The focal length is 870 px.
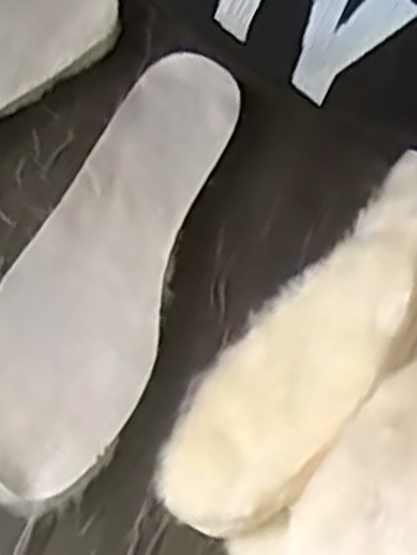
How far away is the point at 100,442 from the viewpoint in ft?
1.526

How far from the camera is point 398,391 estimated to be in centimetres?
42.1

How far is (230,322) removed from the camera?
506 millimetres

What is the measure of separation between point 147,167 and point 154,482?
0.183m

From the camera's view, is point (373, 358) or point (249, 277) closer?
point (373, 358)

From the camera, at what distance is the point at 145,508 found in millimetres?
470

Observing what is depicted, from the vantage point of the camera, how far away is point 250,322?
1.626 feet

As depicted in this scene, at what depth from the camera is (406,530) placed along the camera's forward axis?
1.257 ft

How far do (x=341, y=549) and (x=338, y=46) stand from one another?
22.6cm

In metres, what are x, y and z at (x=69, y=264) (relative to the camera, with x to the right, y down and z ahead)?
(-0.080, -0.008, 0.496)

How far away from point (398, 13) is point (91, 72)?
32.7cm

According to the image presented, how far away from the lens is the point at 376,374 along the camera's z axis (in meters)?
0.431

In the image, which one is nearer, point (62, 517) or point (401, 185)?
point (62, 517)

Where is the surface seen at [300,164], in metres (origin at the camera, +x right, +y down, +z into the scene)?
(0.054, -0.066, 0.531)

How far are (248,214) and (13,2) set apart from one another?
19.3 centimetres

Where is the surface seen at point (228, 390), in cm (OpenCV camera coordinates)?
(1.1, 6.2, 47.5)

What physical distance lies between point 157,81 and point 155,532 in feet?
0.871

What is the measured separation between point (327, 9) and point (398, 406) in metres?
0.212

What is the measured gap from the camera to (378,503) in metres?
0.395

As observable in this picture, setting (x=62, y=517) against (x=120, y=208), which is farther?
(x=120, y=208)

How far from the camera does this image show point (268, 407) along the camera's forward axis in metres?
0.454
